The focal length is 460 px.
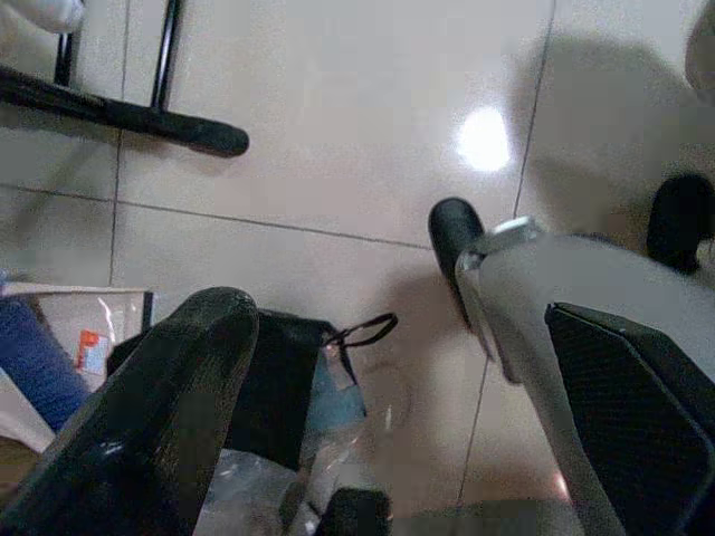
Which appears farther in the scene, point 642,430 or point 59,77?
point 59,77

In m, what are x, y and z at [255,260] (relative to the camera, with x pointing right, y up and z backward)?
(-0.160, 0.011, -0.674)

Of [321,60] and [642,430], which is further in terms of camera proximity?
[321,60]

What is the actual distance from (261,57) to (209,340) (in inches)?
24.65

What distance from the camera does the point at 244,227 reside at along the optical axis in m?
0.665

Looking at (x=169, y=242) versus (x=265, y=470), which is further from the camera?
(x=169, y=242)

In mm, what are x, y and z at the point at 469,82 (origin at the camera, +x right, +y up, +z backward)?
(143, 247, -594)

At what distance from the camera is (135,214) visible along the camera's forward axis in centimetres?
68.0

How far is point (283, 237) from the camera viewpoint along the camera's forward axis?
0.662 meters

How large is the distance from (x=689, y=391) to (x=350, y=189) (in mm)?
585

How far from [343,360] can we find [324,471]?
0.163 m

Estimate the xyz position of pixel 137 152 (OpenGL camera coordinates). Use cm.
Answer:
(-33.2, 17.2, -66.0)

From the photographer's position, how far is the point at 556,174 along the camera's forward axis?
600 mm

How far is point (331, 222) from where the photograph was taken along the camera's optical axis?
0.647 metres

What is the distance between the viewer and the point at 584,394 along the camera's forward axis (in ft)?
0.297

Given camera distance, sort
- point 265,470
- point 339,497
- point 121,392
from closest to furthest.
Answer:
point 121,392 → point 265,470 → point 339,497

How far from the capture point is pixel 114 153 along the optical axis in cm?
66.6

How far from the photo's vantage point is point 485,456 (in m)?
0.669

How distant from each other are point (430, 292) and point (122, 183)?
1.601 ft

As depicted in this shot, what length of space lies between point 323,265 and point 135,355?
59.1 centimetres

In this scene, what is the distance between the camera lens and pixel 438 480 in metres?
0.681

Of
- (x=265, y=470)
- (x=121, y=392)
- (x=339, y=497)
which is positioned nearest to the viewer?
(x=121, y=392)

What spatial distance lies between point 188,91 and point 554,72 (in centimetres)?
49.9
